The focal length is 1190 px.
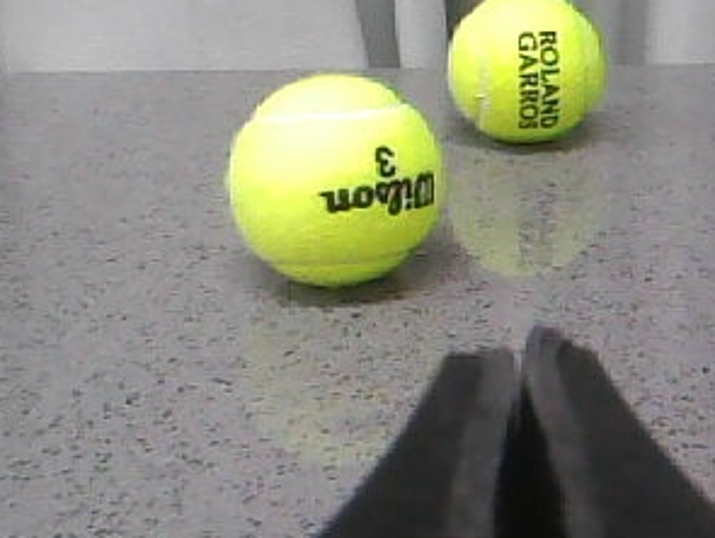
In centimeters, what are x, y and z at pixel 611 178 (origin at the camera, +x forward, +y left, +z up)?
(48.0, -10.4, 3.7)

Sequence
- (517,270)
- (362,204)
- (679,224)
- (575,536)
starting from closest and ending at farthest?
(575,536) < (362,204) < (517,270) < (679,224)

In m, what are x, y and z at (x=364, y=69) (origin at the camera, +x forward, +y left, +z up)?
(0.671, -0.003, 0.113)

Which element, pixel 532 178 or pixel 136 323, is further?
pixel 532 178

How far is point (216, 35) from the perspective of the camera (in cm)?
65.6

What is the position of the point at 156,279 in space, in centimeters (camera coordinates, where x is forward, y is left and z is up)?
(41.0, 6.6, -0.3)

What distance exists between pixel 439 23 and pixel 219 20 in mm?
120

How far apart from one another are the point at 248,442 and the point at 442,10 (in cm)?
39.3

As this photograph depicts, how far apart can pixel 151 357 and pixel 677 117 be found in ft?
0.985

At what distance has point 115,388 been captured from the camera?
0.346m

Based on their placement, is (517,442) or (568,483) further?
(517,442)

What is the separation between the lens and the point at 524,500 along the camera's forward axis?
10.9 centimetres

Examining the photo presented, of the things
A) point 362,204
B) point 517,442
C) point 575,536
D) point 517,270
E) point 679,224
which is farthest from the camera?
point 679,224

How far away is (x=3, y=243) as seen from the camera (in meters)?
0.446

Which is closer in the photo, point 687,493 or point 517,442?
point 687,493

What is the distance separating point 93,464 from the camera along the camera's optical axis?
31.2cm

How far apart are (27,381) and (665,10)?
1.386ft

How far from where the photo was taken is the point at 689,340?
1.147 ft

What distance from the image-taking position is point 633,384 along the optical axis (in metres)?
0.328

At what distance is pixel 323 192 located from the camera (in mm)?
359

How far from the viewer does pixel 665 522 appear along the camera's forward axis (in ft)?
0.275

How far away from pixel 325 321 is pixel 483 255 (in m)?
0.069
